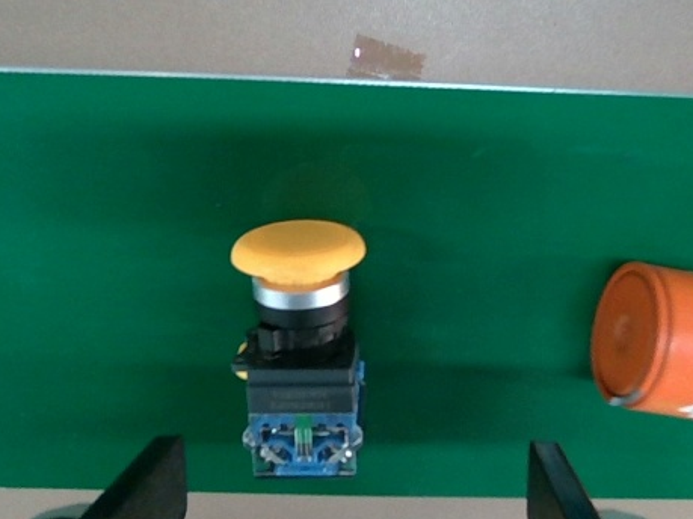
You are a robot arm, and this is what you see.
Does a leftward translation of the gripper move it toward the green tray seen at (83, 202)? Answer yes or no.

Yes.

Would a rightward motion of the gripper carry it away from the yellow-capped button? Answer yes or no.

Yes.

